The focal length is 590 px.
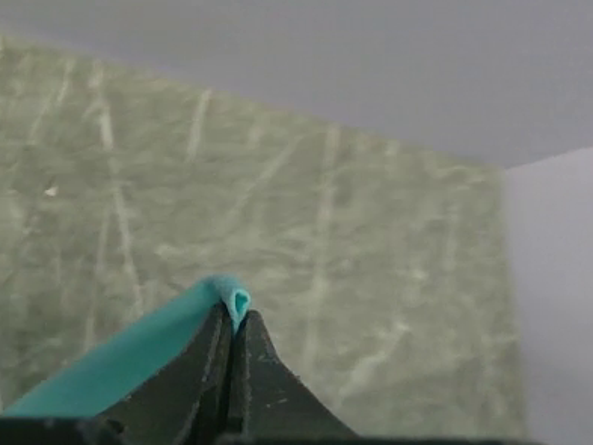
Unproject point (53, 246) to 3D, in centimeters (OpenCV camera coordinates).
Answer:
(-14.8, 1.5, 35.0)

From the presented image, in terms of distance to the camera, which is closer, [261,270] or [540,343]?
[261,270]

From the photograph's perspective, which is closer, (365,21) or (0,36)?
(0,36)

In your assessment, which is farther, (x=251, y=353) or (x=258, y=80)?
(x=258, y=80)

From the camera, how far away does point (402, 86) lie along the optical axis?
1.654 ft

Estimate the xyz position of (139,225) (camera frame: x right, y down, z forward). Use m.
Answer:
(-0.107, 0.002, 0.397)

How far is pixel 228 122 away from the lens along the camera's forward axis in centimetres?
47.0

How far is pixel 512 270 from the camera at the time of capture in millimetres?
782

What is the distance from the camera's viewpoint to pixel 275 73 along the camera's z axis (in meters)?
0.455

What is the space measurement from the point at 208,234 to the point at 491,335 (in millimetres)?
426

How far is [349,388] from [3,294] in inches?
12.06

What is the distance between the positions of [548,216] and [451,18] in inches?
17.84

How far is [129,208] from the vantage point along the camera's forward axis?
1.290 ft

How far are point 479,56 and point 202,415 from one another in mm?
438

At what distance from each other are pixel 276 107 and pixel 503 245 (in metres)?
0.406

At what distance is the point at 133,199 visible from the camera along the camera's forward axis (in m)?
0.396

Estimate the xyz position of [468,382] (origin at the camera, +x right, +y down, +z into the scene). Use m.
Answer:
(0.191, 0.179, 0.661)

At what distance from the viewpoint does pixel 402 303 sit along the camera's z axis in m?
0.596

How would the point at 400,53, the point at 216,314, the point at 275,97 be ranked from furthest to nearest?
the point at 275,97 → the point at 400,53 → the point at 216,314

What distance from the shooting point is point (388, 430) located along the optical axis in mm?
547

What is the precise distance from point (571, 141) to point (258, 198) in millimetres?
426

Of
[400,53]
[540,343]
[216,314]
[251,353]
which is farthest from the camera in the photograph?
[540,343]

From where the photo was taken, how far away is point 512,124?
0.634m
